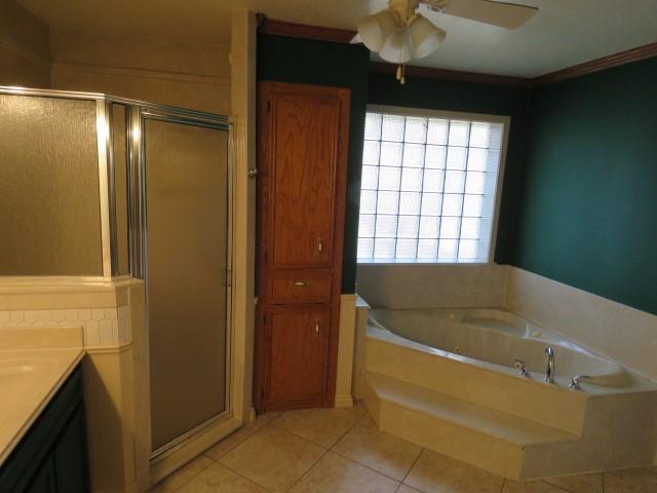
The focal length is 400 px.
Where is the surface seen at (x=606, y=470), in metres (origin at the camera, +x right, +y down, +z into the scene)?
(1.53, 1.23, 2.21)

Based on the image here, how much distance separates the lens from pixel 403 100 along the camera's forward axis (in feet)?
10.4

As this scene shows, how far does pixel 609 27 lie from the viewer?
212 cm

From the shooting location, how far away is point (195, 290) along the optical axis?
2.10 meters

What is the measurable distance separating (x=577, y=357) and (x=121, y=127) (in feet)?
9.95

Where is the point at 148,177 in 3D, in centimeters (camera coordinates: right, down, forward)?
(-81, -31, 180)

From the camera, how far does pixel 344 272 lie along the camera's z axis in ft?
8.50

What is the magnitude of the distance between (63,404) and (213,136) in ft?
4.41

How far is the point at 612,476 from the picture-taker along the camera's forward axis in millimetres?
2184

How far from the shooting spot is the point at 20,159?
5.11ft

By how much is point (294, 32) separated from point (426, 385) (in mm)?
2259

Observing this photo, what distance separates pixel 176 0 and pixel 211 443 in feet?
7.69

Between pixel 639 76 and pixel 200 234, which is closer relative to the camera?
pixel 200 234

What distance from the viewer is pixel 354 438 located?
2.41 meters

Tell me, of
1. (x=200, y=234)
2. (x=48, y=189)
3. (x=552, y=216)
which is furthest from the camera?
(x=552, y=216)

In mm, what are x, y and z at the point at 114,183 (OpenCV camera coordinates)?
(-882, -260, 1659)

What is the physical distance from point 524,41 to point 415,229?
1.59m

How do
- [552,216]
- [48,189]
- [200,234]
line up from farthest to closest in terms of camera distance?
[552,216] → [200,234] → [48,189]

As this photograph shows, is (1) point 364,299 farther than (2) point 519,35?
Yes

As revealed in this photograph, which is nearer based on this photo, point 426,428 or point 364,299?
point 426,428

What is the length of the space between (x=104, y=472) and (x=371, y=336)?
1628mm

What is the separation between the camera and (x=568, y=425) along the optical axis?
2.19 m

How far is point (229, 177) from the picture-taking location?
2.17 metres
